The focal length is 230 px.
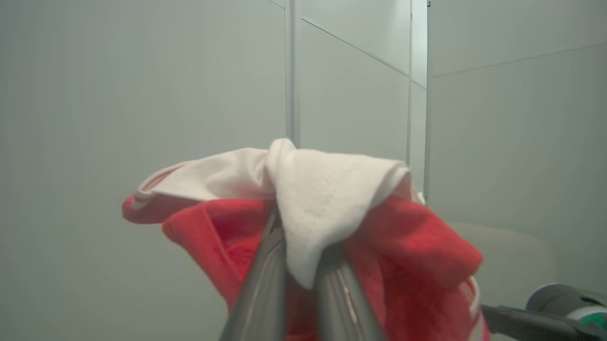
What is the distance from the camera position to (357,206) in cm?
7.0

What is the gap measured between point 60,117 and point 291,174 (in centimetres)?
59.8

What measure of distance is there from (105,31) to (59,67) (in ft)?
0.384

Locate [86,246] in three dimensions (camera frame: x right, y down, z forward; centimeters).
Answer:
(-46.3, 14.1, 46.5)

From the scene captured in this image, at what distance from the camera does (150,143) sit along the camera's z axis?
0.530 m

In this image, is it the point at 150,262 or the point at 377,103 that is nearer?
the point at 150,262

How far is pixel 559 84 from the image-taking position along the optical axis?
69.1 centimetres

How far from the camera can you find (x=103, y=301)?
0.489m

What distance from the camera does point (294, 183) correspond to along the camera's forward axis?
0.080 metres

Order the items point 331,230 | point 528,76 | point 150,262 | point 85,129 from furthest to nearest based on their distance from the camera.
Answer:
point 528,76, point 150,262, point 85,129, point 331,230

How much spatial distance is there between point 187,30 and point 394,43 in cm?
92.9

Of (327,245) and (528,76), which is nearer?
(327,245)

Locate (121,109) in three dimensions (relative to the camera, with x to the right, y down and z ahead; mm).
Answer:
(-403, -157, 493)

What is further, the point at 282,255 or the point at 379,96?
the point at 379,96

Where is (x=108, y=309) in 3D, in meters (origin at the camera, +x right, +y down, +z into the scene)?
(-0.445, 0.294, 0.496)

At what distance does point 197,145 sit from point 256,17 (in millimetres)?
390

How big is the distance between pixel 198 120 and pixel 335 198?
0.581m

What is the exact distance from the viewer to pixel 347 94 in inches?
34.38

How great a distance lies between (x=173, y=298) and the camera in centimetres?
59.6

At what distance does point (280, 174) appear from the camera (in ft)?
0.274

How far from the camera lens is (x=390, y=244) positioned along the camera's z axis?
0.258ft

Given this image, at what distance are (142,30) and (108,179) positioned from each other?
1.097 feet

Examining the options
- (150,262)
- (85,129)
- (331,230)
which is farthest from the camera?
(150,262)
